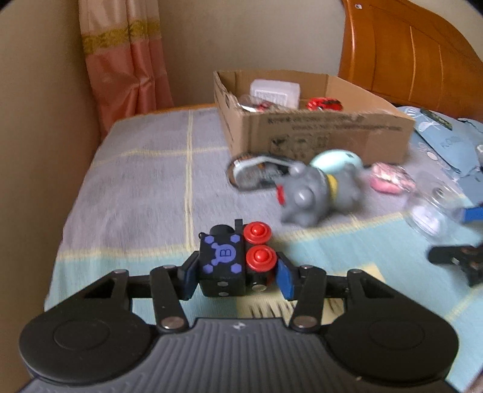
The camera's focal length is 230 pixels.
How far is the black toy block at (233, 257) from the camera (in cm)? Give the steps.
Real size ≈ 4.5 cm
Edges: (197, 259), (276, 255)
Apparent size = √((276 - 197)² + (259 - 255)²) = 79 px
Distance from the camera = focal length × real size / apparent size = 230 × 4.5 / 79 = 13.1 cm
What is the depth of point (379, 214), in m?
0.201
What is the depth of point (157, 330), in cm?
5.7
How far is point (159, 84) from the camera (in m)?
0.602
